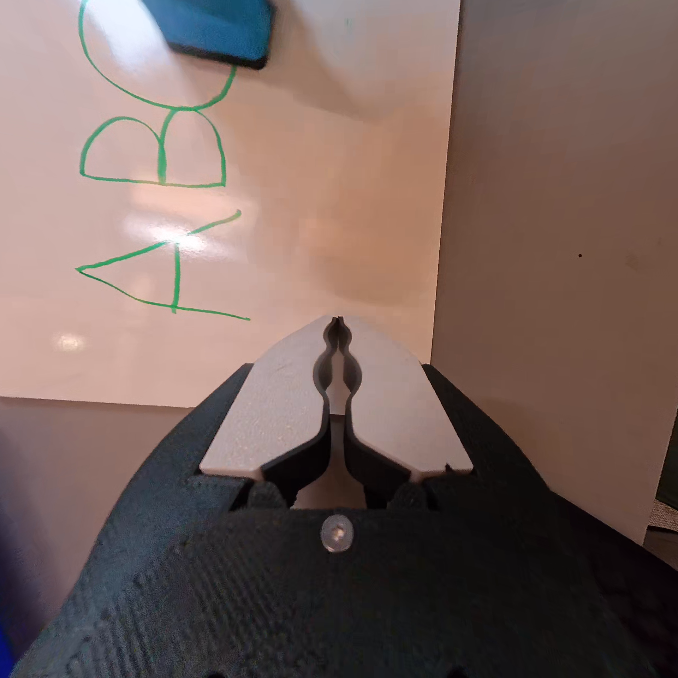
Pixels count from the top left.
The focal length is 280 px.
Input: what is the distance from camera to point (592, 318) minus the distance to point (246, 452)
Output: 8.8 cm
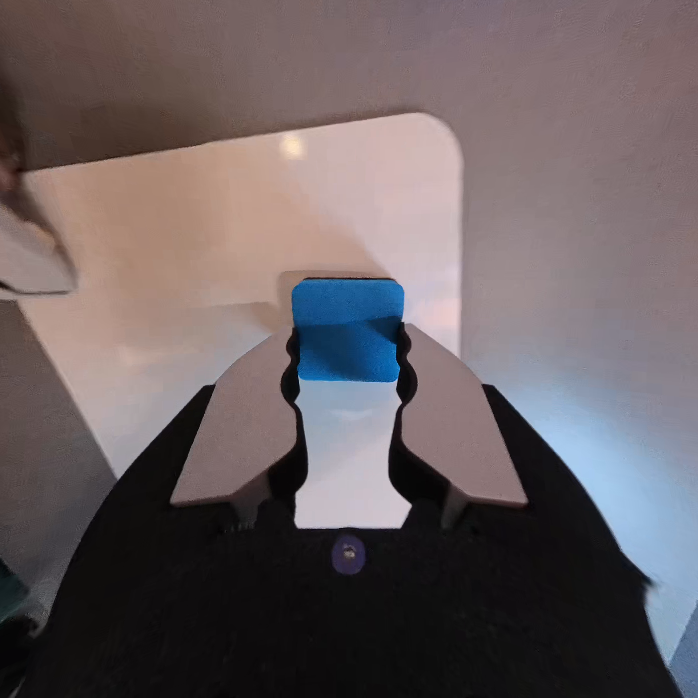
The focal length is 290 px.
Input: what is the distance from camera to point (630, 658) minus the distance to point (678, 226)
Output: -9.3 cm
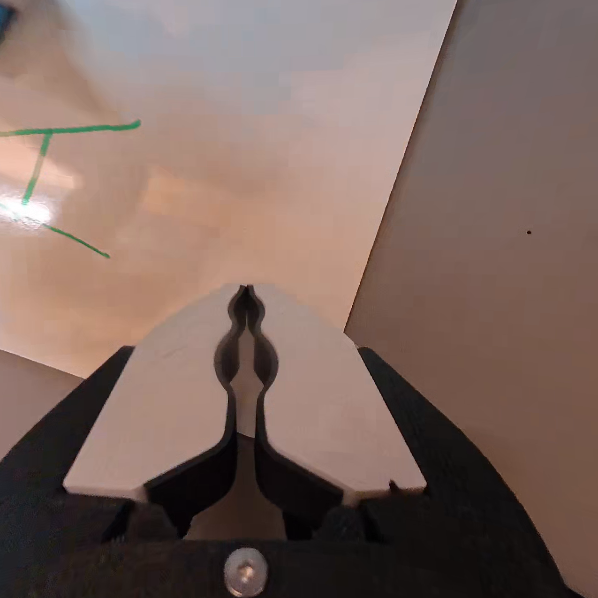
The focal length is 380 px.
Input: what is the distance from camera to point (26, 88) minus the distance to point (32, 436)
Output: 7.1 cm
